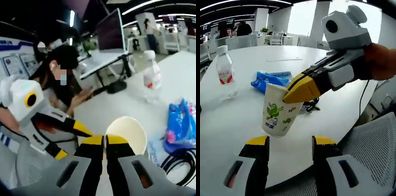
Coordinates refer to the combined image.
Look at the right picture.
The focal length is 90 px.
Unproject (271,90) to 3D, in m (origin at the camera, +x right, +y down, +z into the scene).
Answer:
(-0.038, -0.011, 0.125)

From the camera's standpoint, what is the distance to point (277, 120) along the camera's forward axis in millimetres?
140

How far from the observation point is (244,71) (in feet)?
1.26

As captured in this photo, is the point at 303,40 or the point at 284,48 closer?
the point at 284,48

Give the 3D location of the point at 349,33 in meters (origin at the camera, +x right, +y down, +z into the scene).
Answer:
(0.071, -0.085, 0.082)

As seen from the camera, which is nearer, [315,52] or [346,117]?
[346,117]

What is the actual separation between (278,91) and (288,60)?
54.9cm

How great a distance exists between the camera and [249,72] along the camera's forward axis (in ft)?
1.25

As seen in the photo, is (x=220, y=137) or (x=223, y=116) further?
(x=223, y=116)

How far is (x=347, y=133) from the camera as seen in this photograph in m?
0.24

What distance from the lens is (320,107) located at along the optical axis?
0.30 metres

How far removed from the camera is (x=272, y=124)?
0.14 metres

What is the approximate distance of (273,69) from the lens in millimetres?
449

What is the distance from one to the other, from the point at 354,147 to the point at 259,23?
6.41 metres

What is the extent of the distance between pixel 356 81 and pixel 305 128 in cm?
63.8

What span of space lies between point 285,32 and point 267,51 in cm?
426.5

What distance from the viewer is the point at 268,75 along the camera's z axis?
1.018 feet
